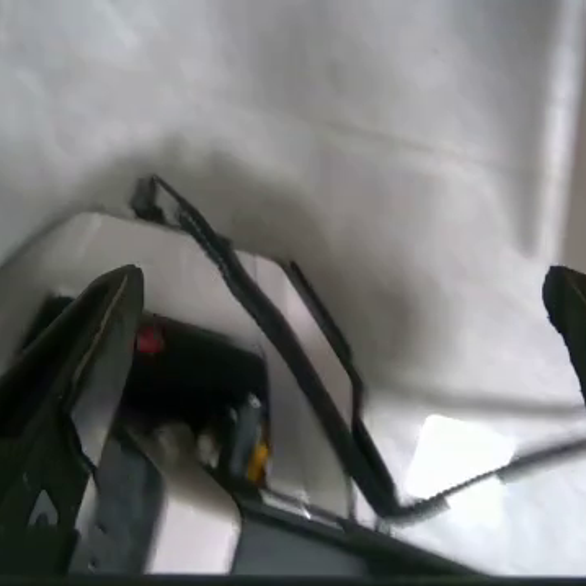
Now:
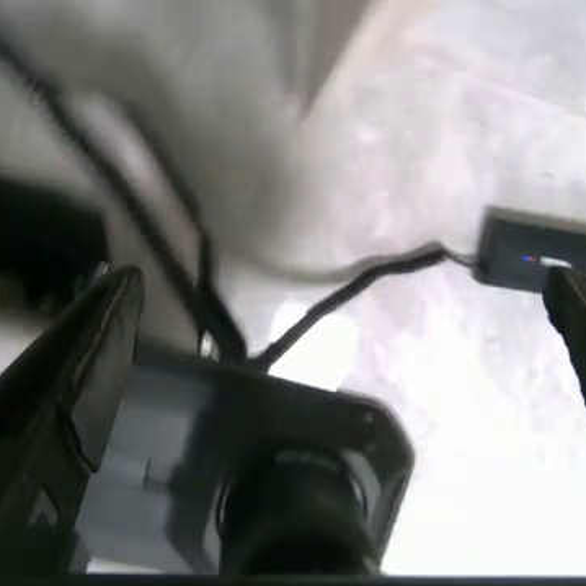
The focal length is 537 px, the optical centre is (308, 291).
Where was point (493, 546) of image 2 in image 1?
out of view
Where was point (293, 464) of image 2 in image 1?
out of view
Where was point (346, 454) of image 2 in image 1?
out of view
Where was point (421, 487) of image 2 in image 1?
out of view
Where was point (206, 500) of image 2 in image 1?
out of view
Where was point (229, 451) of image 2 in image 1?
out of view
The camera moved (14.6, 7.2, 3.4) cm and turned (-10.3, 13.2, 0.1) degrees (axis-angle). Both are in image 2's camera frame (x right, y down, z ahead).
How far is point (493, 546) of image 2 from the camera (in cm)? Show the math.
Match in image 1: out of view, so can't triangulate
Estimated depth: about 93.6 cm
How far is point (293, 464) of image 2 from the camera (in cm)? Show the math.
Match in image 1: out of view, so can't triangulate
Estimated depth: about 32.8 cm
